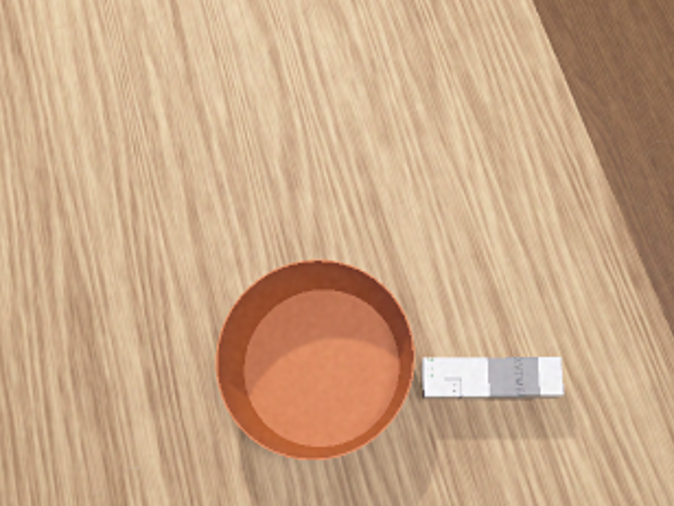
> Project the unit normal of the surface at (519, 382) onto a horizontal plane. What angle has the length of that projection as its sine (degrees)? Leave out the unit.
0
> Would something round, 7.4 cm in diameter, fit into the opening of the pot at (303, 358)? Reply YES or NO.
YES
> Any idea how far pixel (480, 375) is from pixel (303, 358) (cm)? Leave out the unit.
14.7
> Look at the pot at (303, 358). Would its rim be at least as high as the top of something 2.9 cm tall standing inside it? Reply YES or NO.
YES
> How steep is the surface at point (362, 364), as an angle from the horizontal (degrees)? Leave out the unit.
0
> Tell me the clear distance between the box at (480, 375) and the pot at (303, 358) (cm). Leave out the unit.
1.1
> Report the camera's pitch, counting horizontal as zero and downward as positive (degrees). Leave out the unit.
74
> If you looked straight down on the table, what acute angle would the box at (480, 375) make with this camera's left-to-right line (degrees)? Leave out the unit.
1
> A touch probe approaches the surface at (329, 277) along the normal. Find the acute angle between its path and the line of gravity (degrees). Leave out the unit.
80
